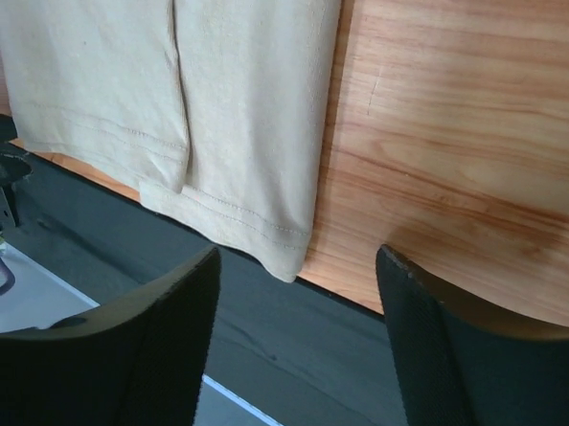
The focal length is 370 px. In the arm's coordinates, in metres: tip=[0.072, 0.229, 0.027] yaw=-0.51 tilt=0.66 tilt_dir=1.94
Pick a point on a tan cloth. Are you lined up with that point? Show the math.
Tan cloth: at (102, 69)
Going straight down, the gripper lands at: (321, 239)
Gap right in the picture ≈ -0.131 m
Gap up in the picture ≈ 0.066 m
Picture right, in the arm's axes = (cos(yaw), sin(yaw)) = (cos(-0.51), sin(-0.51)) = (0.873, -0.488)
Picture up, in the arm's axes = (-sin(yaw), cos(yaw)) = (0.488, 0.873)
Move = gap right × picture right + gap up × picture up = -0.131 × (0.873, -0.488) + 0.066 × (0.488, 0.873) = (-0.082, 0.122) m
Target = tip + move = (0.072, 0.229) + (-0.082, 0.122) = (-0.010, 0.351) m
Distance to move = √((-0.082)² + 0.122²) = 0.147 m
Lined up (within 0.02 m)? 0.147 ≥ 0.02, so no
